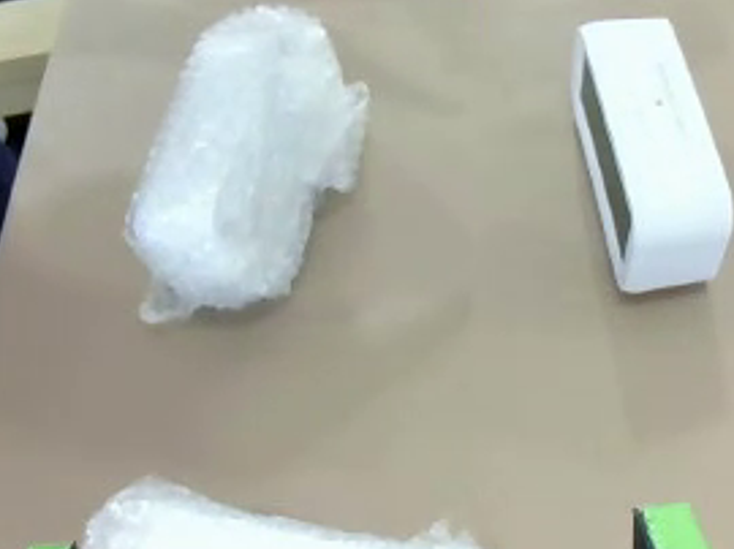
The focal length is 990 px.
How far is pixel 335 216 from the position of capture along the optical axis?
1.762 feet

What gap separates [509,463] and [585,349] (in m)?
0.07

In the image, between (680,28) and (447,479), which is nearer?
(447,479)

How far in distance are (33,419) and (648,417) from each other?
12.35 inches

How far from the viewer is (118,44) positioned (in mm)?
635

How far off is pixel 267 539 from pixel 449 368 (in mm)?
147

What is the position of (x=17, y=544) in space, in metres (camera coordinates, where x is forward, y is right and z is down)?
(0.466, -0.176, 0.137)

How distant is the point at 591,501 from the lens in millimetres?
438

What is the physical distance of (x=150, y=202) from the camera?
464mm

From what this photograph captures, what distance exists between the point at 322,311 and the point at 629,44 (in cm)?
20.9

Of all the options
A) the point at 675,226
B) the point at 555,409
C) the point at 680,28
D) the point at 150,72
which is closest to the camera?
the point at 675,226

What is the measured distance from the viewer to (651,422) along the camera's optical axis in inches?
17.78

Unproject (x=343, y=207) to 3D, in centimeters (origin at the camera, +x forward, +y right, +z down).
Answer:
(53.9, -1.3, -3.6)

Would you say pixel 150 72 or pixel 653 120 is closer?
pixel 653 120

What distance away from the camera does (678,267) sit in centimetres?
45.7

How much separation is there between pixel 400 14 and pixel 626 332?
0.843ft

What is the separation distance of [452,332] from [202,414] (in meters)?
0.13

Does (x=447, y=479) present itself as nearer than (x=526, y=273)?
Yes

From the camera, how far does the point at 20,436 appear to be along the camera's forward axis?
1.631 ft

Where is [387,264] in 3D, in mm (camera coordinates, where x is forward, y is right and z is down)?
(517, 11, -5)

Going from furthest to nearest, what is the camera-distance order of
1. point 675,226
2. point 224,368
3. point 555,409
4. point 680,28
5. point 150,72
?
point 150,72 > point 680,28 > point 224,368 > point 555,409 > point 675,226

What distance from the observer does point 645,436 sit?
44.9 cm

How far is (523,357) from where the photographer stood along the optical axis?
479 mm
